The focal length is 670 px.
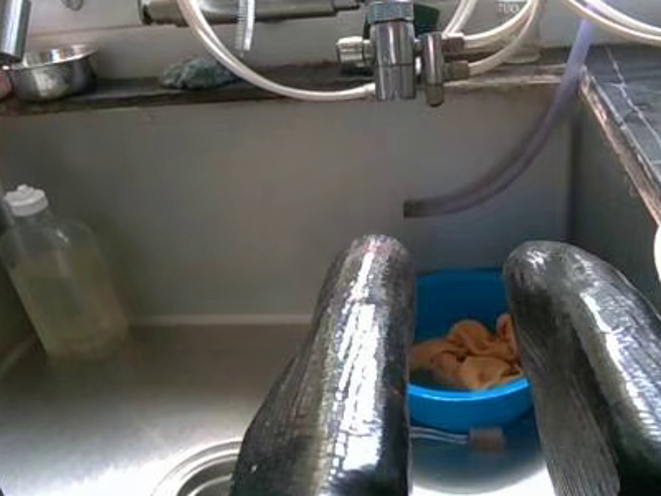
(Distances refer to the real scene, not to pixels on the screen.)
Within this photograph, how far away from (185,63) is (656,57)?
37.8cm

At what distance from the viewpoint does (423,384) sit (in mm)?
522

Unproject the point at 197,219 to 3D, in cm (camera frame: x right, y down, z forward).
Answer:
(-12.0, -2.7, 60.6)

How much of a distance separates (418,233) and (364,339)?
1.658 feet

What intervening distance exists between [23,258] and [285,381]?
590mm

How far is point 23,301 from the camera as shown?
0.621 m

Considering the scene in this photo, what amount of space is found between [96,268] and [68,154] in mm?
104

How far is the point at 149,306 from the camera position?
66.4cm

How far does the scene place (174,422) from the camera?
1.822ft

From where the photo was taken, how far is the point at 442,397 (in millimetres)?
458

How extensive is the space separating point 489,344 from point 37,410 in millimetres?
391

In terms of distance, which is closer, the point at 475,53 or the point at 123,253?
the point at 475,53

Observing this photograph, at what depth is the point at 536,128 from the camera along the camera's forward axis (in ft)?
1.645

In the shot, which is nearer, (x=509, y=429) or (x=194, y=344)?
(x=509, y=429)

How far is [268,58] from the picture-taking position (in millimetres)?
580

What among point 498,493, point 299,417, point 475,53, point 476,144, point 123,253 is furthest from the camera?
point 123,253

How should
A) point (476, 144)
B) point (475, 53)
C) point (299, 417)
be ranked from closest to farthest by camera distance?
point (299, 417), point (475, 53), point (476, 144)

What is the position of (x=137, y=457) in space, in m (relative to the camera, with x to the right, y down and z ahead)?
(-0.150, 0.163, 0.528)

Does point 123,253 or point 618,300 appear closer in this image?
point 618,300

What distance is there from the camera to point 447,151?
52.7cm

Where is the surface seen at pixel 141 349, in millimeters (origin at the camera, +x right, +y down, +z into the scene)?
(-180, 96, 643)

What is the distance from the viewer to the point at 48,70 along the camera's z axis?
56.9cm

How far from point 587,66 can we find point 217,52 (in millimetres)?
281
